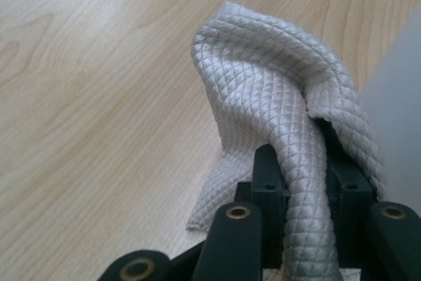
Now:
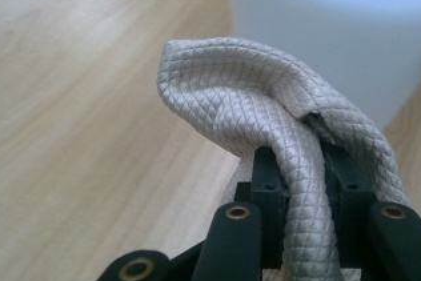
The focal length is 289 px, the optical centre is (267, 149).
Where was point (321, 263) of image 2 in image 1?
moved
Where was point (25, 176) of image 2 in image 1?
[41, 257]
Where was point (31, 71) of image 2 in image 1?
[44, 100]
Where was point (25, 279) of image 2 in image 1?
out of view
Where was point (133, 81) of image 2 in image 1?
[180, 119]
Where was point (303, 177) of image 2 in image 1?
moved
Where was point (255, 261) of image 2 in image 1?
on the gripper
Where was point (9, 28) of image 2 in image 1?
[14, 39]
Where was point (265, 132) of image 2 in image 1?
moved
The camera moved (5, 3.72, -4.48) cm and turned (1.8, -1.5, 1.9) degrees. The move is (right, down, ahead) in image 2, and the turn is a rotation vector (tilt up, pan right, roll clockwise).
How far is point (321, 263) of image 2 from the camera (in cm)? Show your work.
Same point in image 1: it moved, so can't triangulate
Estimated depth ≈ 7.6 cm
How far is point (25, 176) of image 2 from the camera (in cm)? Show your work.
Same point in image 1: (41, 257)
Lens distortion: small
Corrected for the turn = (41, 257) rotated by (-1.8, 1.5, -1.9) degrees = (54, 273)
Disparity in y = 273 − 176 = 97 px
Pixels from centre = 273 − 149 = 124 px
Depth = (focal length × move down − pixels from centre × move ahead) / disparity = (289 × 3.72 − 124 × (-4.48)) / 97 = (1075.08 − (-555.52)) / 97 = 1630.6 / 97 = 16.8 cm
